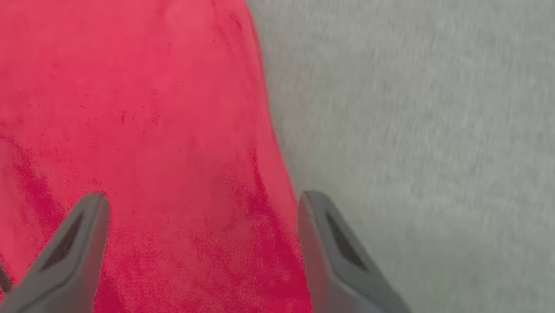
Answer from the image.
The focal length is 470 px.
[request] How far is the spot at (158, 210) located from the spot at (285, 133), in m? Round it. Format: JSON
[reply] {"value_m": 0.07}
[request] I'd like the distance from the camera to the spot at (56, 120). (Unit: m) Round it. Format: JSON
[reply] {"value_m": 0.19}
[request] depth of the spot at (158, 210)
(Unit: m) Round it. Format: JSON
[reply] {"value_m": 0.19}
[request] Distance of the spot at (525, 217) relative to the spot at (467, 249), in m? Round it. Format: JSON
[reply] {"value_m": 0.03}
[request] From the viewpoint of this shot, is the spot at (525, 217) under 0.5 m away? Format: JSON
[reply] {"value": true}
